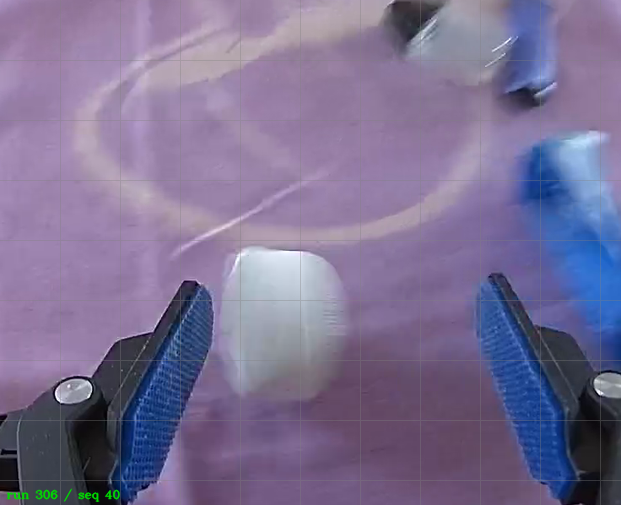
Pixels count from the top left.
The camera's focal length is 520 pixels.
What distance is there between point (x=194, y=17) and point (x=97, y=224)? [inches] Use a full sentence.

A straight line from point (x=194, y=17) to point (x=97, y=224) would be 4.3 inches long.

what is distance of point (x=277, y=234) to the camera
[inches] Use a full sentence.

The z-distance from the camera to point (x=277, y=234) is 6.4 inches.

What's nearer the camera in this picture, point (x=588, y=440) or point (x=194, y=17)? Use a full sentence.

For point (x=588, y=440) versus point (x=194, y=17), closer to the camera is point (x=588, y=440).

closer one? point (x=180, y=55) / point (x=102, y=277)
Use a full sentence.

Comparing point (x=180, y=55) with point (x=102, y=277), the nearer to the camera is point (x=102, y=277).

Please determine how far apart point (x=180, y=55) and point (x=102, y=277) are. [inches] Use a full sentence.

The distance of point (x=180, y=55) from point (x=102, y=277) is about 3.9 inches.

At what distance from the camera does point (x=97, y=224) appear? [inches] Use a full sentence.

Point (x=97, y=224) has a depth from the camera of 6.3 inches.

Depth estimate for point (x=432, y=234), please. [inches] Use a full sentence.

The distance from the camera to point (x=432, y=234) is 6.6 inches.

